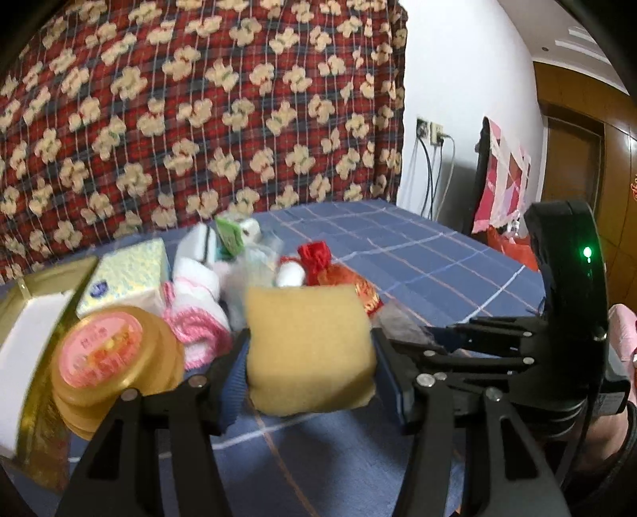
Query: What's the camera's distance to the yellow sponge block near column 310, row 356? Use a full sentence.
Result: Seen from the camera, the yellow sponge block near column 310, row 356 lies at a depth of 9.9 centimetres.
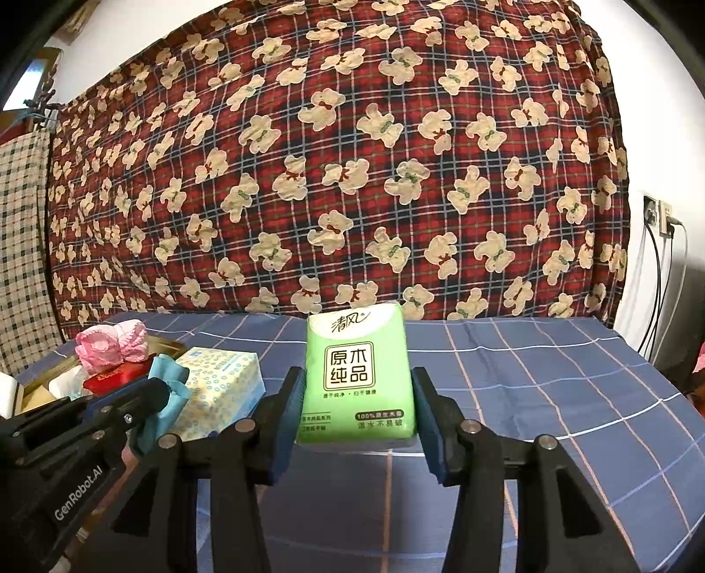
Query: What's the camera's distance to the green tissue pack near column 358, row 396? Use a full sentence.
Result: Seen from the camera, the green tissue pack near column 358, row 396 lies at a depth of 10.3 centimetres.
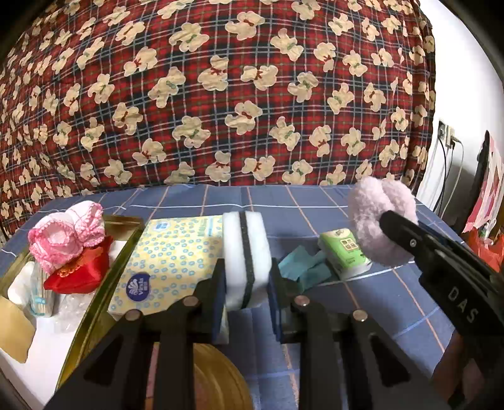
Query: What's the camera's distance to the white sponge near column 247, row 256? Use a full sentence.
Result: Seen from the camera, the white sponge near column 247, row 256 lies at a depth of 10.8 centimetres.
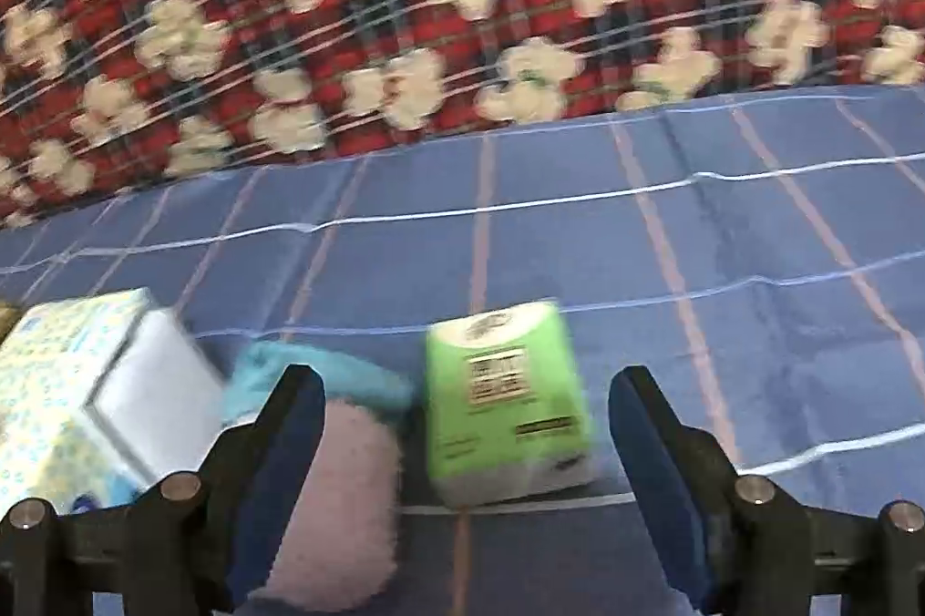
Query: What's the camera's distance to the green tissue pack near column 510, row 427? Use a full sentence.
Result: Seen from the camera, the green tissue pack near column 510, row 427 lies at a depth of 16.1 centimetres.
